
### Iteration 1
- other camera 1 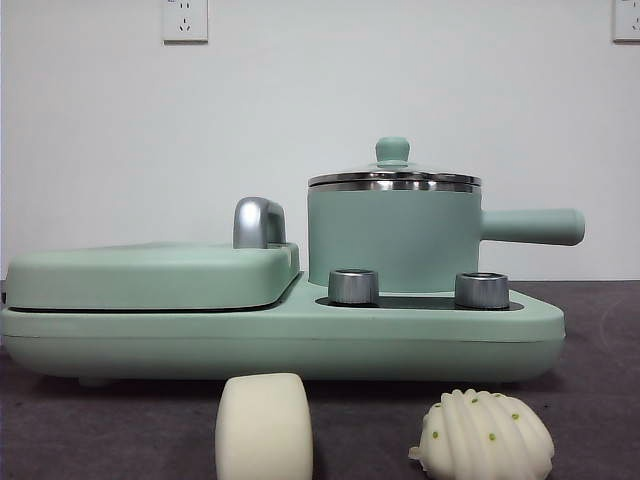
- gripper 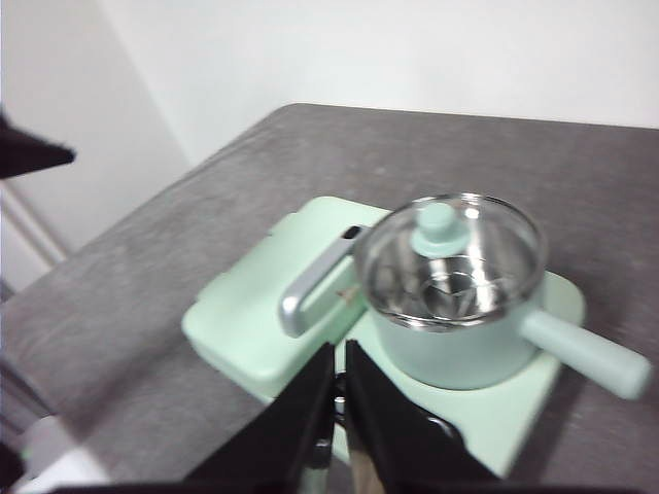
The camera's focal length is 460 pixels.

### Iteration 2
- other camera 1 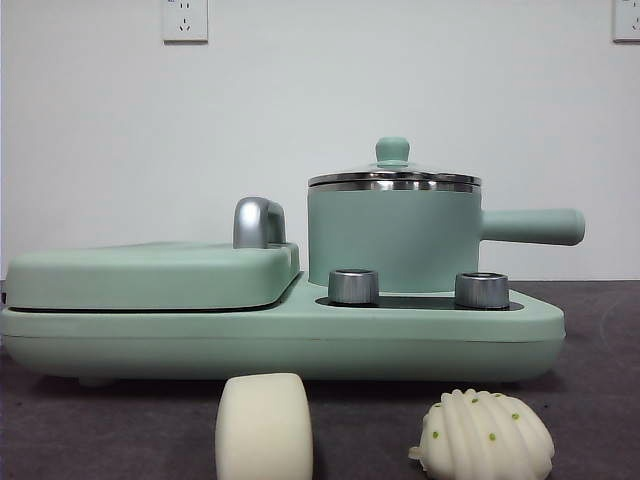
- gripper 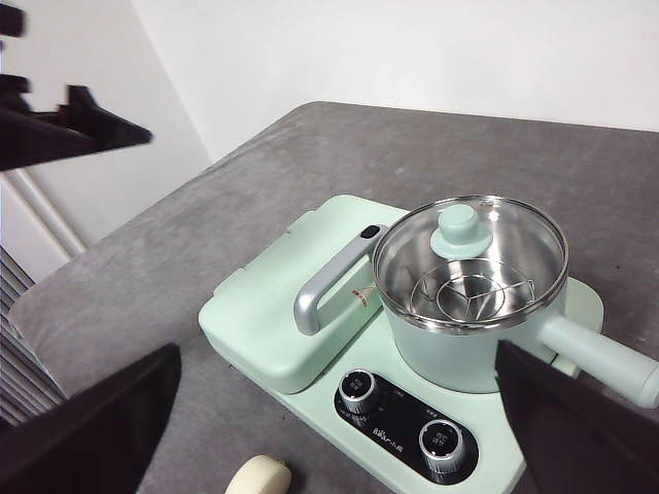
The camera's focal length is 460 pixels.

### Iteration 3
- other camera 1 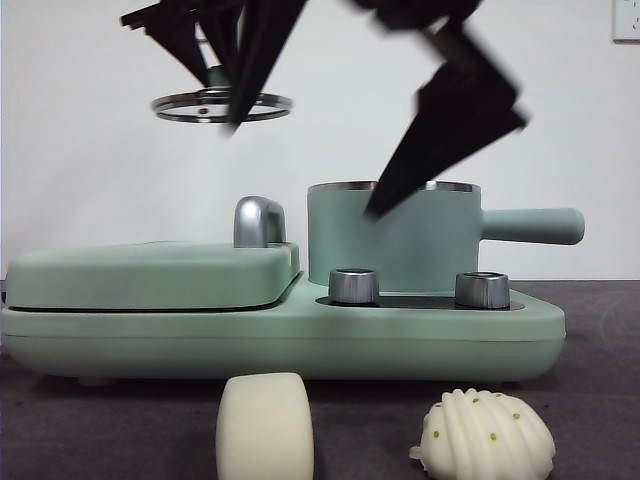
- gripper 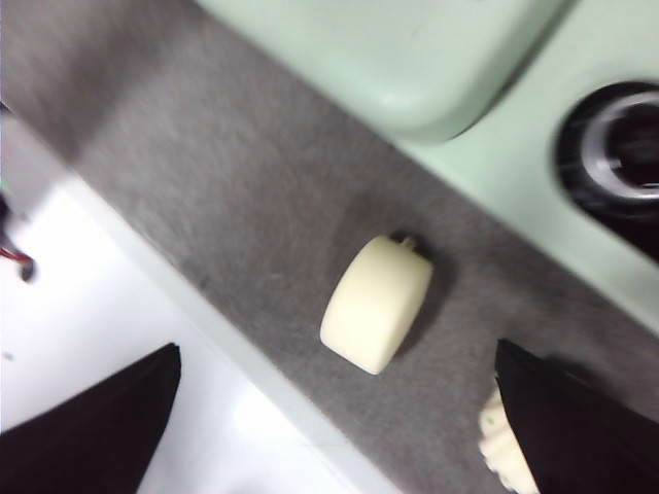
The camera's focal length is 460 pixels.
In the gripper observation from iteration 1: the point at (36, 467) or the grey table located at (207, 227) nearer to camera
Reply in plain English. Comparing how far the point at (36, 467) and the grey table located at (207, 227) are from the camera, the nearer is the point at (36, 467).
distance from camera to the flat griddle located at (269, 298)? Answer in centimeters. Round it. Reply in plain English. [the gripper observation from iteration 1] The depth of the flat griddle located at (269, 298) is 49 centimetres.
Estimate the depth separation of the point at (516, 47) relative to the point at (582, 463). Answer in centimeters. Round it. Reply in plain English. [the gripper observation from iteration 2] The front-to-back separation from the point at (582, 463) back to the point at (516, 47) is 66 centimetres.
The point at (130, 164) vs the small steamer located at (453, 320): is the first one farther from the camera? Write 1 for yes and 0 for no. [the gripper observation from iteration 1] 1
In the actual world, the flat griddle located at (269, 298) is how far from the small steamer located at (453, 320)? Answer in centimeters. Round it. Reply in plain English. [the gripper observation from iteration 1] The distance from the flat griddle located at (269, 298) to the small steamer located at (453, 320) is 22 centimetres.
